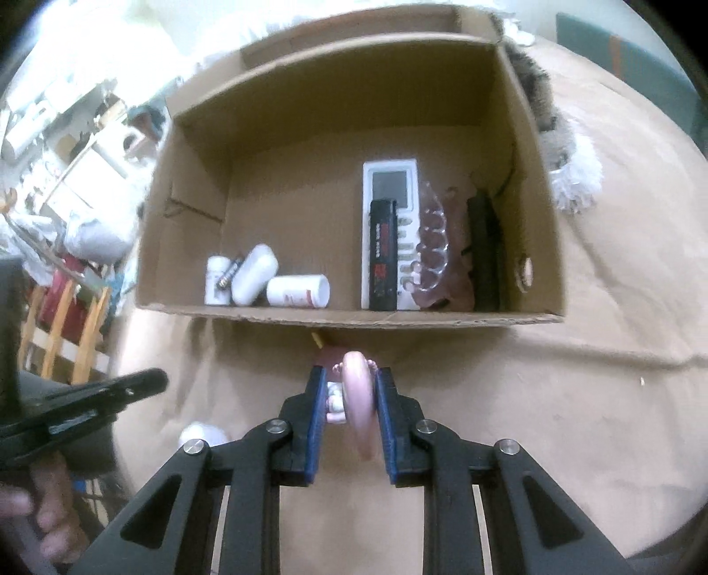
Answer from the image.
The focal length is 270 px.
> What is the true 3D distance from the point at column 240, row 460 to the point at column 243, row 154? Round it.
Somewhere around 30 cm.
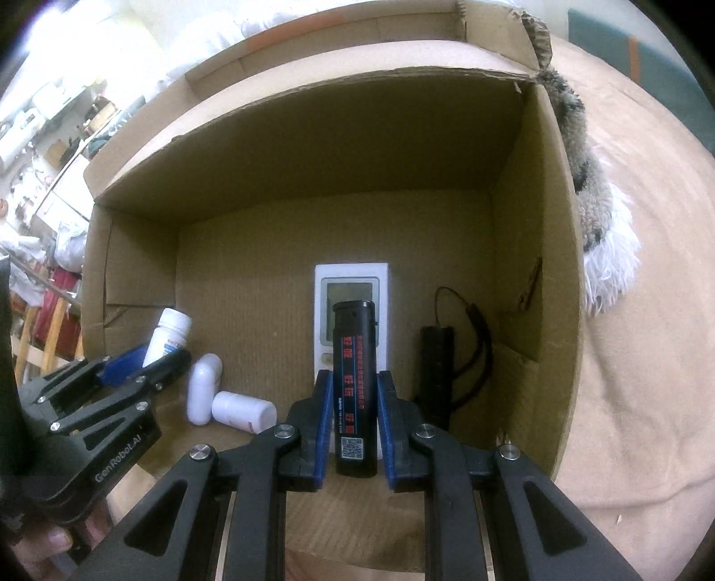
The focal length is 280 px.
> What is the true 3D distance from the point at column 294, row 177 to the point at column 477, row 484? Round it.
Somewhere around 17 cm.
